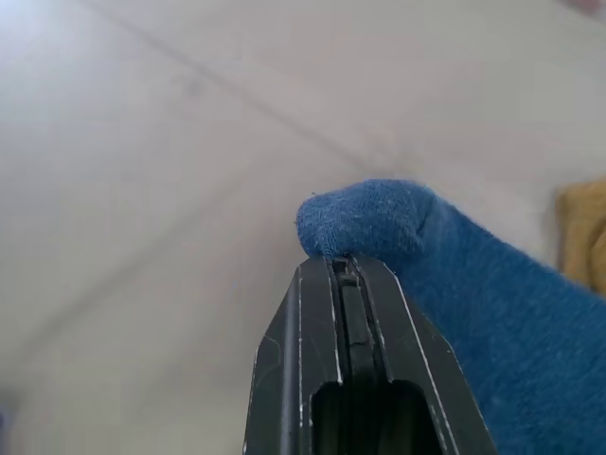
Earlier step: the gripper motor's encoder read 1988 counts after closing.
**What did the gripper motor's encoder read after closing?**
1988 counts

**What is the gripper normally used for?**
grasping and holding objects

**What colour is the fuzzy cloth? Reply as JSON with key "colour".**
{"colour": "blue"}

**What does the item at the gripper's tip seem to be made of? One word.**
fabric

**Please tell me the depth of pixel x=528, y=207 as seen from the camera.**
6.9 inches.

